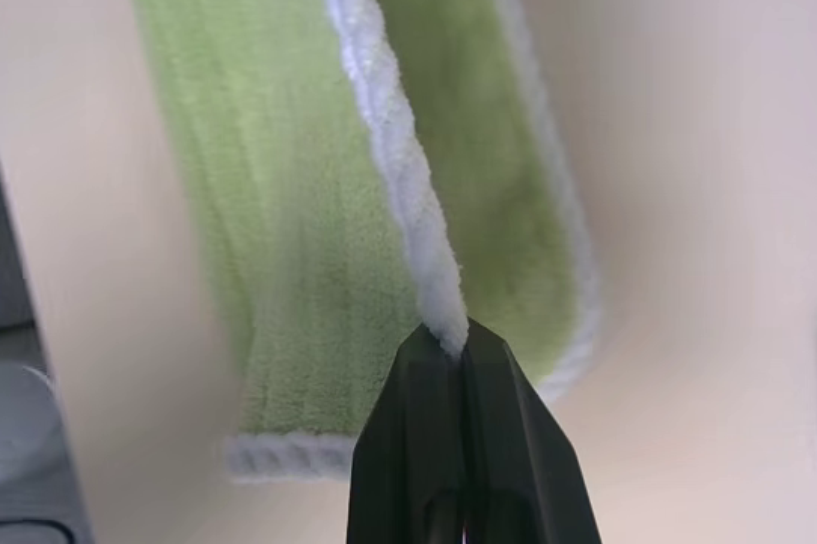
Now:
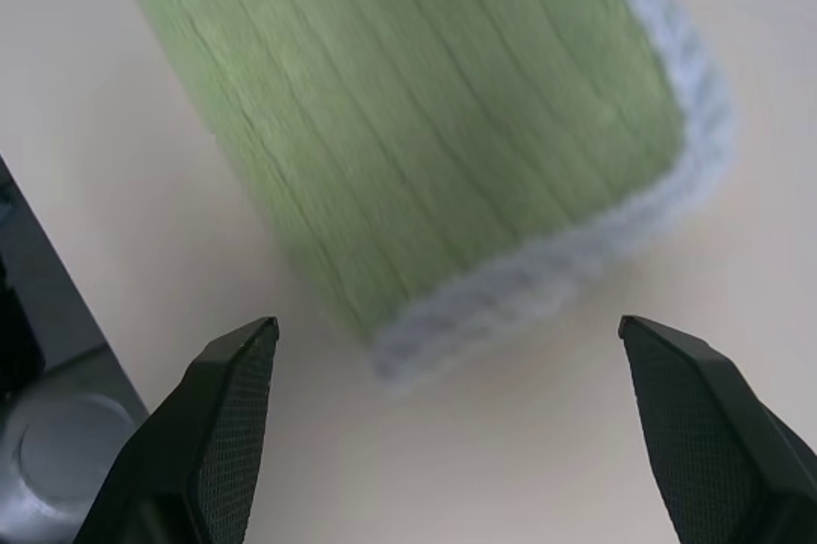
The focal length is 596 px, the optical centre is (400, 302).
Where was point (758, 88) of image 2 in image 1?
[635, 323]
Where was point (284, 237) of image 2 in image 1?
[222, 316]
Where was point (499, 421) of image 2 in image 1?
hidden
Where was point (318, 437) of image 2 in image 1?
[203, 490]
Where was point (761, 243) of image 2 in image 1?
[602, 443]
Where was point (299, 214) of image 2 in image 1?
[241, 302]
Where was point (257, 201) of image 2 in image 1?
[208, 279]
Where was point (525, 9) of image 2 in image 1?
[474, 200]
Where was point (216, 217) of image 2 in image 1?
[169, 281]
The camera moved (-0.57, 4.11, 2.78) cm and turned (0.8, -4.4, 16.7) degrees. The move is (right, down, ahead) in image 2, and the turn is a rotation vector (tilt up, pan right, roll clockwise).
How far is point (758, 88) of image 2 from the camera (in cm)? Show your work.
Match in image 1: (635, 323)
Lens distortion: small
Corrected for the turn = (635, 323) rotated by (-0.8, 4.4, -16.7) degrees = (686, 255)
Parallax in y = 255 - 88 = 167 px
Pixels from centre = 255 - 302 = -47 px
Depth = (focal length · move down - pixels from centre · move ahead) / parallax = (596 · 4.11 - (-47) · 2.78) / 167 = (2449.56 - (-130.66)) / 167 = 2580.22 / 167 = 15.5 cm
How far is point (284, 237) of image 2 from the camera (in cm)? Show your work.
Match in image 1: (222, 316)
Lens distortion: small
Corrected for the turn = (222, 316) rotated by (-0.8, 4.4, -16.7) degrees = (282, 367)
Parallax in y = 367 - 237 = 130 px
Pixels from centre = 367 - 302 = 65 px
Depth = (focal length · move down - pixels from centre · move ahead) / parallax = (596 · 4.11 - 65 · 2.78) / 130 = (2449.56 - 180.7) / 130 = 2268.86 / 130 = 17.5 cm
